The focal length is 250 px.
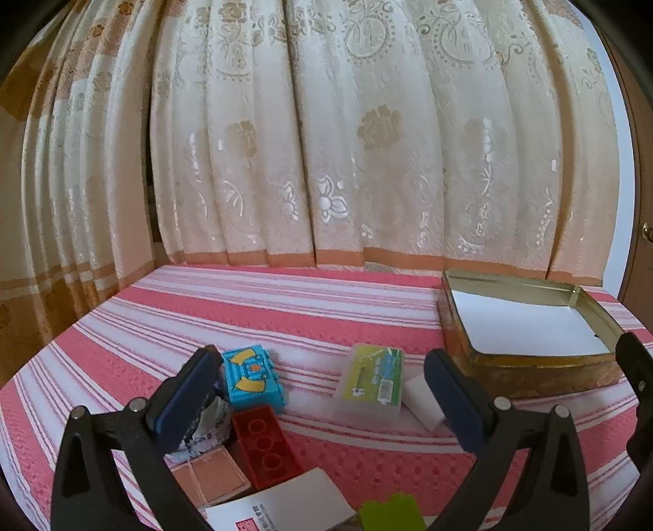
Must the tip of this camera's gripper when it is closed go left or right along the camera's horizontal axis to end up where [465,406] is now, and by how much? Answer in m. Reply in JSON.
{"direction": "right", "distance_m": 0.048}

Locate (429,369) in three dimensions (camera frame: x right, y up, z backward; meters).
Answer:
(0.047, -0.038, -0.094)

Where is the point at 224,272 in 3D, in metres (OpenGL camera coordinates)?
(-0.190, 0.014, -0.477)

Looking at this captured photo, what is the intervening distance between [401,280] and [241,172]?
356 mm

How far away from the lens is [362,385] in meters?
0.18

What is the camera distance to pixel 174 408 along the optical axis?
0.06 meters

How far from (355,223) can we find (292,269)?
14.9 cm

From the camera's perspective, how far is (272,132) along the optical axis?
1.207ft

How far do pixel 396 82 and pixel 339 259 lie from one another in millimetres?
338

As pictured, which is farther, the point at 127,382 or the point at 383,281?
the point at 383,281

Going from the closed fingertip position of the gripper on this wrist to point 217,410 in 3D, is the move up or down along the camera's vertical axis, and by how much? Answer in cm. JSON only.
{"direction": "down", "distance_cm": 5.7}

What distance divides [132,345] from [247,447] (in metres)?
0.24

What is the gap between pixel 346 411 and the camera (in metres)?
0.19

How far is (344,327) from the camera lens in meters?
0.30

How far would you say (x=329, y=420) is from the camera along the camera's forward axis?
17.9cm

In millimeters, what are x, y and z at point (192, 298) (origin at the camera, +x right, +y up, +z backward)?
(-213, -32, -379)

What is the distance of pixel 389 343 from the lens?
26.8 cm

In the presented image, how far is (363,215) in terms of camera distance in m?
0.45

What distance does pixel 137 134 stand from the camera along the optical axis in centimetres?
38.2

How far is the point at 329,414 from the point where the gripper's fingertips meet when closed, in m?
0.09

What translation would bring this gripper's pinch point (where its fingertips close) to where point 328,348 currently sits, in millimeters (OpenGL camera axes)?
(10, -40, -135)

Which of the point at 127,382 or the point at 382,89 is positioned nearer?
the point at 127,382

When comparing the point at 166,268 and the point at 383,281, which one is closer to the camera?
the point at 383,281

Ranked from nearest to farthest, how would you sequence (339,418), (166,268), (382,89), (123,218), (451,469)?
(451,469)
(339,418)
(382,89)
(123,218)
(166,268)

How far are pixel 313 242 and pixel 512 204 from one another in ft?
1.28

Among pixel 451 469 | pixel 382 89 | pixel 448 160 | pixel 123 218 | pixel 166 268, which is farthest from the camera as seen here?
pixel 166 268

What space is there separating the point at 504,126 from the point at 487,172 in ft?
0.33
